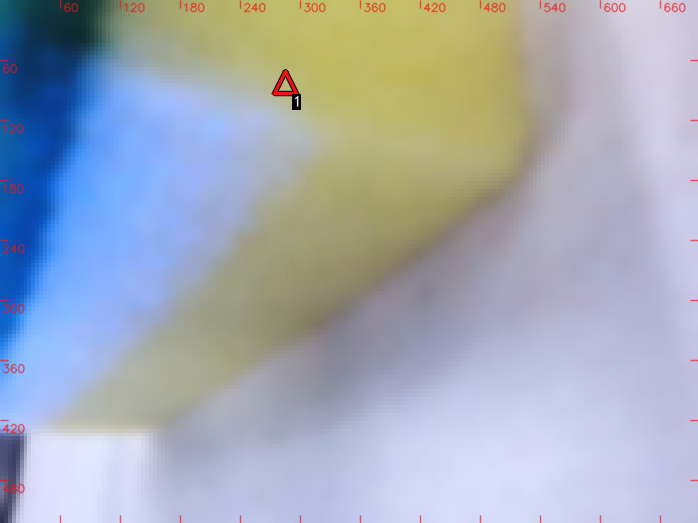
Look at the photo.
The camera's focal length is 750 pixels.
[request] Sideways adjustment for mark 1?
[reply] 1.0 cm right
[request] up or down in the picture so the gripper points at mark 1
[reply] up
